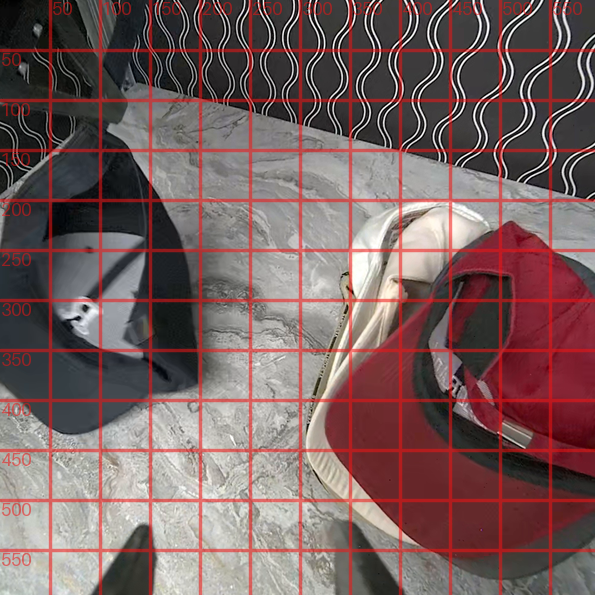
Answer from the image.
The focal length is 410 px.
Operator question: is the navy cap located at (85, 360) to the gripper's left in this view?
yes
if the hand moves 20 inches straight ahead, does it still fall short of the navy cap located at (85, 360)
no
